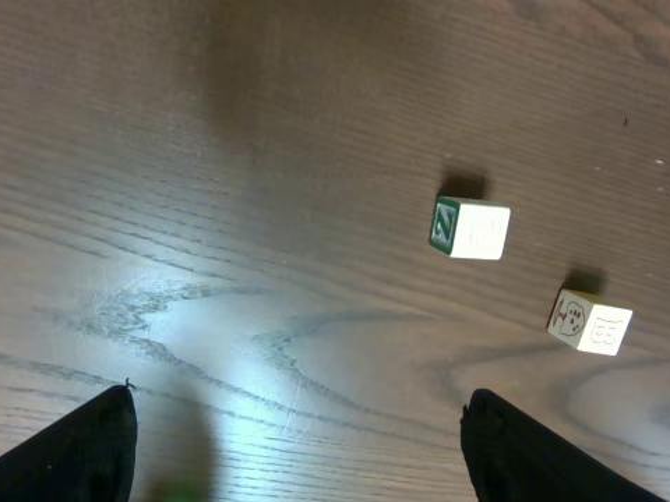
Please report the distance between the lens and the spot at pixel (652, 219). Use a full sentence.
Answer:
The distance from the camera to the spot at pixel (652, 219) is 31.2 centimeters.
Which is nearer to us in this shot, the spot at pixel (159, 50) or the spot at pixel (390, 388)? Use a full sentence.
Answer:
Weighing the spot at pixel (159, 50) against the spot at pixel (390, 388) for camera distance, the nearer is the spot at pixel (159, 50).
Can you tell how far the spot at pixel (440, 29) is from the camera? Use a full sentence.
Answer:
The camera sees the spot at pixel (440, 29) at a depth of 25.0 centimeters.
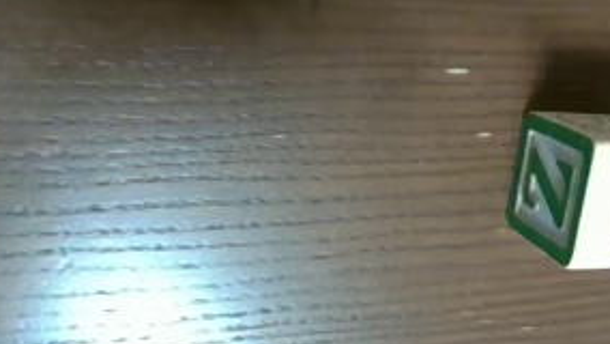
Please report the distance between the lens and the spot at pixel (299, 74). Use a full sentence.
Answer:
The distance from the camera to the spot at pixel (299, 74) is 15.4 centimeters.
Can you tell how far the spot at pixel (16, 9) is from the camera? Use a full sentence.
Answer:
The camera sees the spot at pixel (16, 9) at a depth of 13.8 centimeters.
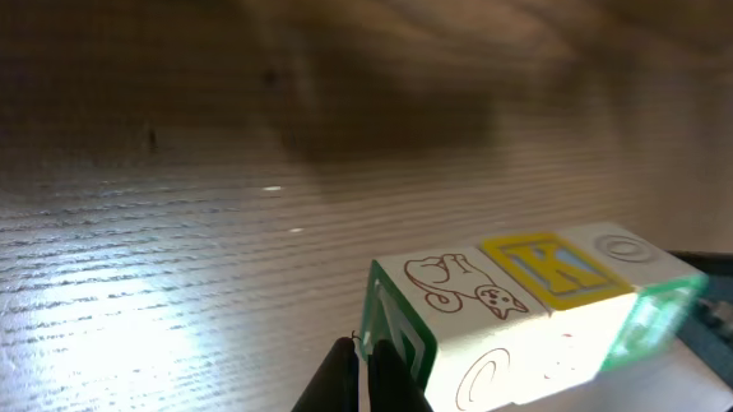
Please report the distance between the lens and the spot at pixel (32, 45). Use a full sentence.
Answer:
The distance from the camera to the spot at pixel (32, 45) is 9.6 centimeters.
Can you tell how far the spot at pixel (73, 151) is from the camera? Use a full sentence.
Answer:
The camera sees the spot at pixel (73, 151) at a depth of 10.6 centimeters.
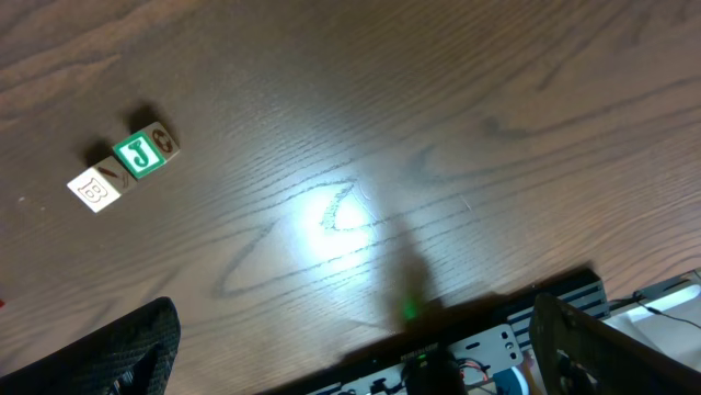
Please report the distance between the lens and the spot at pixel (607, 218). Use a full sentence.
Answer:
The distance from the camera to the spot at pixel (607, 218) is 35.3 centimeters.
Can you tell how far the spot at pixel (202, 68) is from the camera? Use a full sentence.
Answer:
The camera sees the spot at pixel (202, 68) at a depth of 27.8 centimeters.
